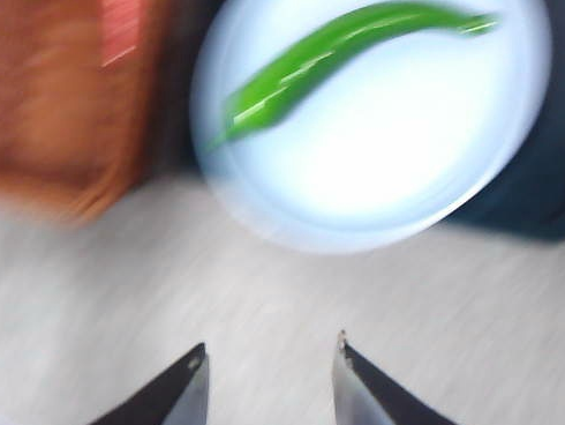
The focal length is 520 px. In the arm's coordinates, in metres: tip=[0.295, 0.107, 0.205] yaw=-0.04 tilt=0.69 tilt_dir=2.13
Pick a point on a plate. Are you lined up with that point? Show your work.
Plate: pixel (409, 129)
Spot straight below the gripper: (417, 366)
Error right in the picture: about 0.004 m
Error up in the picture: about 0.137 m
Picture right, in the arm's axes = (cos(yaw), sin(yaw)) = (cos(-0.04), sin(-0.04)) = (0.999, -0.040)
Picture up, in the arm's axes = (-sin(yaw), cos(yaw)) = (0.040, 0.999)
Move = error right * picture right + error up * picture up = 0.004 * (0.999, -0.040) + 0.137 * (0.040, 0.999) = (0.009, 0.137) m
New position = tip + move = (0.295, 0.107) + (0.009, 0.137) = (0.304, 0.244) m
Distance to move = sqrt(0.009^2 + 0.137^2) = 0.137 m
Lined up (within 0.02 m)? 0.137 >= 0.02, so no
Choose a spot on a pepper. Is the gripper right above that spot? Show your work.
Pepper: pixel (277, 89)
Spot straight below the gripper: (417, 366)
Error right in the picture: about -0.070 m
Error up in the picture: about 0.165 m
Picture right, in the arm's axes = (cos(yaw), sin(yaw)) = (cos(-0.04), sin(-0.04)) = (0.999, -0.040)
Picture up, in the arm's axes = (-sin(yaw), cos(yaw)) = (0.040, 0.999)
Move = error right * picture right + error up * picture up = -0.070 * (0.999, -0.040) + 0.165 * (0.040, 0.999) = (-0.063, 0.168) m
New position = tip + move = (0.295, 0.107) + (-0.063, 0.168) = (0.232, 0.275) m
Distance to move = sqrt((-0.063)^2 + 0.168^2) = 0.179 m
Lined up (within 0.02 m)? 0.179 >= 0.02, so no
